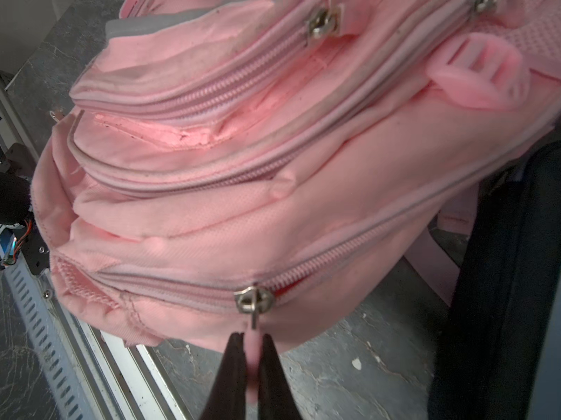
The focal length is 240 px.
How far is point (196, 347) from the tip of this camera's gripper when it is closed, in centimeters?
17.4

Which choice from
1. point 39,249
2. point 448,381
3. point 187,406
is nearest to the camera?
point 448,381

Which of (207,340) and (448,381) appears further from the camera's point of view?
(448,381)

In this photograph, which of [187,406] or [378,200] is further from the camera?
[187,406]

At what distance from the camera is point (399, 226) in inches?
4.18

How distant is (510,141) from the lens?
112 millimetres

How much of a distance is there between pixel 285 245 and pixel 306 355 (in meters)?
0.166

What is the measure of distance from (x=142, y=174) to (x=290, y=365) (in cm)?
19.7

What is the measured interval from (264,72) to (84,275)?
14.0 centimetres

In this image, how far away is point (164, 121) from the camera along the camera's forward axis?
3.94 inches

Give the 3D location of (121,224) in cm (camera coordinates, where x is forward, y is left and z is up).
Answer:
(10.0, 7.3, -0.6)

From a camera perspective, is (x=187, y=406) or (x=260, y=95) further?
(x=187, y=406)

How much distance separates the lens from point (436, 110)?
10.4cm

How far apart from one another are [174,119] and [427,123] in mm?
105

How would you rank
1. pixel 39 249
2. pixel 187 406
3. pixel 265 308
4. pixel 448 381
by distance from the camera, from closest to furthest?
1. pixel 265 308
2. pixel 448 381
3. pixel 187 406
4. pixel 39 249

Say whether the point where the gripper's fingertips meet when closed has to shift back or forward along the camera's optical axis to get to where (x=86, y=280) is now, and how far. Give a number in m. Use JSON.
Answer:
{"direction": "forward", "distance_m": 0.030}

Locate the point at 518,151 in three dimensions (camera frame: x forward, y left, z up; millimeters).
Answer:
(115, -100, 23)

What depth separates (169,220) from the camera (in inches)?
3.64

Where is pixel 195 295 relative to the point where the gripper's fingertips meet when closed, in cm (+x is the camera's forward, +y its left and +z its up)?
(0.3, 2.3, 1.6)

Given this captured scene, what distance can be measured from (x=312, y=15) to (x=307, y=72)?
0.055 ft

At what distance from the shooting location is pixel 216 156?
0.310ft

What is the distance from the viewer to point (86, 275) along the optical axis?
0.393ft

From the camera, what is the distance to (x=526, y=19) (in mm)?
111

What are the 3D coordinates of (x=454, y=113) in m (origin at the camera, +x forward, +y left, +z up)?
(0.105, -0.069, 0.037)

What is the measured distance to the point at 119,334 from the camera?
0.119 m

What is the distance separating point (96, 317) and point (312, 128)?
5.77 inches

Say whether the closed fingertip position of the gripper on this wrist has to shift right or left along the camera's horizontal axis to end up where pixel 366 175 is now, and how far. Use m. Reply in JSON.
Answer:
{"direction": "right", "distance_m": 0.045}
